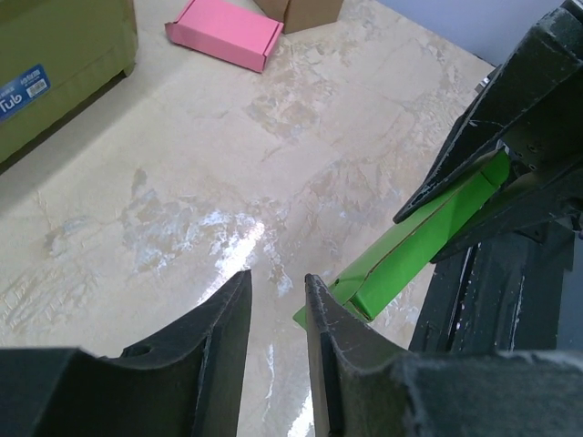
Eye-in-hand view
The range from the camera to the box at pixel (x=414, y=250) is 7.1 in.
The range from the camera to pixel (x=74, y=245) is 12.9 in.
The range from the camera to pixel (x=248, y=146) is 16.8 in.
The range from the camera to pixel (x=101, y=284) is 12.6 in.
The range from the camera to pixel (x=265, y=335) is 13.1 in.
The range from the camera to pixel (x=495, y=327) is 15.1 in.
